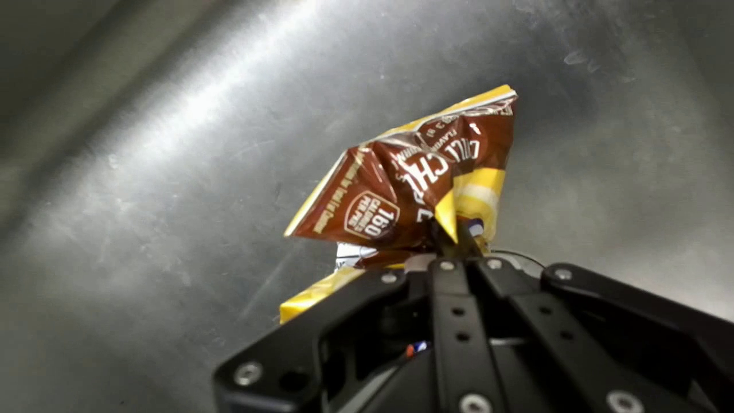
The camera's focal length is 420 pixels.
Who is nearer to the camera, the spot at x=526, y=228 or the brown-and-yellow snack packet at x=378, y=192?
brown-and-yellow snack packet at x=378, y=192
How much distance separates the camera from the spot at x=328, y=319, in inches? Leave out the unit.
4.0
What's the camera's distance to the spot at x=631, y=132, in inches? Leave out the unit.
9.7
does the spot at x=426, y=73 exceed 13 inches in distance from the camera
No
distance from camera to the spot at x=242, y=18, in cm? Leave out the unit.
21.7
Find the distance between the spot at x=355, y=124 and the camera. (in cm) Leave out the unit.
23.9
